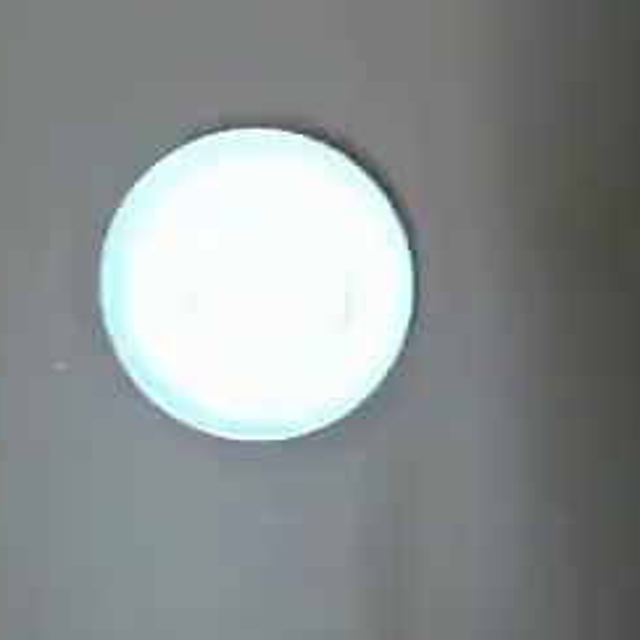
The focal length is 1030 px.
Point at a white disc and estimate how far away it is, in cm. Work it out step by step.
Location: (259, 262)
Opposite edges: (101, 284), (414, 284)
Apparent span = 414 - 101 = 313 px
Physical span: about 18.9 cm
Depth = focal length * physical span / apparent span = 1030 * 18.9 / 313 = 62.2 cm
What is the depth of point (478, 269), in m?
0.617
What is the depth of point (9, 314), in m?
0.631
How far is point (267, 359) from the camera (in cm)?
62.5
